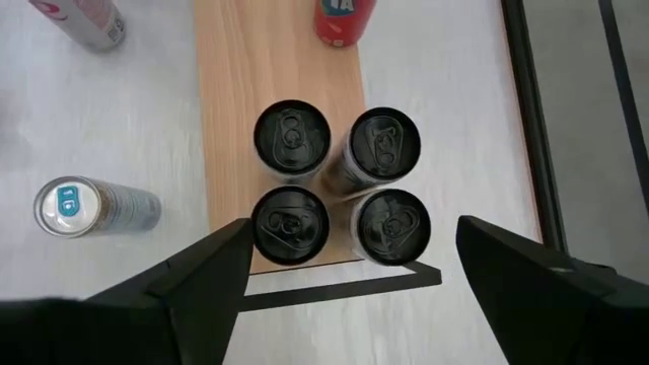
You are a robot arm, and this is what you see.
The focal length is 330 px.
Q: A tray lid slides in from the camera's right side. Which is hidden last: the dark-topped can @ (x=377, y=157) or the blue-topped can @ (x=84, y=206)?
A: The blue-topped can.
Q: After turning this image a quarter turn counterclockwise, is the blue-topped can @ (x=84, y=206) above or below the black-topped can @ (x=289, y=212)?
A: Below.
Q: If objects were handed over in order from the top of the image to the bottom, which of the dark-topped can @ (x=377, y=157) or the black-topped can @ (x=289, y=212) would be handed over first?
A: The dark-topped can.
